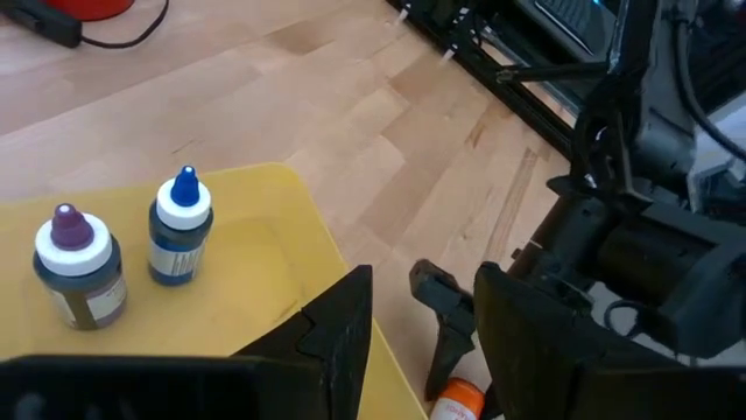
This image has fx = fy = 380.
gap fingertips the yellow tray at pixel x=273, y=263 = 23.2 centimetres
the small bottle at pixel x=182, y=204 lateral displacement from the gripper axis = left: 11.7 centimetres
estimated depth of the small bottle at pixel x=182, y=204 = 20.5 centimetres
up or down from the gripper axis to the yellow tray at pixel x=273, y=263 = down
